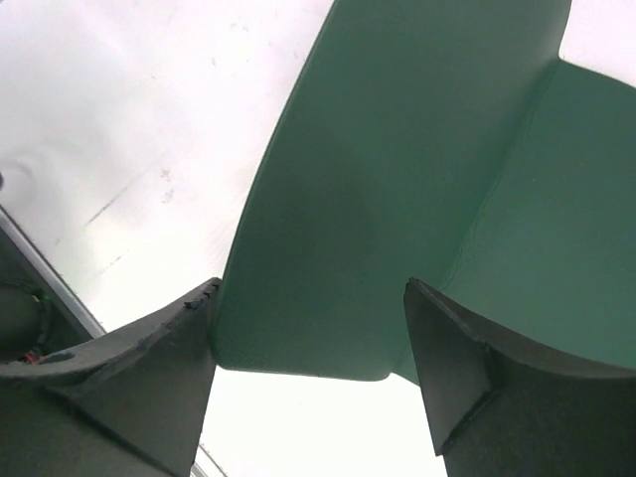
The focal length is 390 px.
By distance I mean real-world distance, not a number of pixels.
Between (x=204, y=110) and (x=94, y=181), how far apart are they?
109mm

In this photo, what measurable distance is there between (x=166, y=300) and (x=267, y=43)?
0.233 m

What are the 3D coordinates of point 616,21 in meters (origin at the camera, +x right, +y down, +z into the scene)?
(0.252, -0.187, 0.326)

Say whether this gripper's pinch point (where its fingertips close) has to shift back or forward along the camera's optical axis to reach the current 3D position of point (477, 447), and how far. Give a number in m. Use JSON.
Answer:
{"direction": "back", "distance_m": 0.065}

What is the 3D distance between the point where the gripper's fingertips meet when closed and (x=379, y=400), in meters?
0.197

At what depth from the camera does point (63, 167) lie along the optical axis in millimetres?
324

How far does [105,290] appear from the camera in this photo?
316 mm

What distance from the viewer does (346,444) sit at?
0.304m

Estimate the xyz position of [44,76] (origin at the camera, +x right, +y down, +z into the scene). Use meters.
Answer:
(-0.238, -0.143, 0.330)

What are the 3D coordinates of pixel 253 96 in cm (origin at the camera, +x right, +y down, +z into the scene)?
(-5.6, -12.2, 32.6)

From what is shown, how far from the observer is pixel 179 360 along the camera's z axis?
10.0 centimetres

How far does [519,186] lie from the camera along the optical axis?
31.5 cm

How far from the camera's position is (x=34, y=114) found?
1.076ft

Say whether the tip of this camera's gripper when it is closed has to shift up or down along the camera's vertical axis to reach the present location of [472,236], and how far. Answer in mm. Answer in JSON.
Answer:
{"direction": "up", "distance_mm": 22}

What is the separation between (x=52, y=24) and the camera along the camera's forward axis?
0.334 m

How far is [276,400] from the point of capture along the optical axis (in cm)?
30.8

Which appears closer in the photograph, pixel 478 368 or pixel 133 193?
pixel 478 368

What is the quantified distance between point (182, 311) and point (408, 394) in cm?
24.9

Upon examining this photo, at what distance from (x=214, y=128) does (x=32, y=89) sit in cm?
16.3

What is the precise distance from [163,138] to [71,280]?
0.140 meters

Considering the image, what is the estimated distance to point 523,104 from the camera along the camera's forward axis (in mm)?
304

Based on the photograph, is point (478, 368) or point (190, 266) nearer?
point (478, 368)

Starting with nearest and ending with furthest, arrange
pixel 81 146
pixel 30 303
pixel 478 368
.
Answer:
pixel 478 368 → pixel 30 303 → pixel 81 146

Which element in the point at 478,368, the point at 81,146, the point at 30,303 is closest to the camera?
the point at 478,368

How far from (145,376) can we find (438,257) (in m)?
0.235

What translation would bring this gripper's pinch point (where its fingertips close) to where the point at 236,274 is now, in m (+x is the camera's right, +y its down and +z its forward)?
(-0.024, -0.008, -0.032)

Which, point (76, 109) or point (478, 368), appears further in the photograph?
point (76, 109)
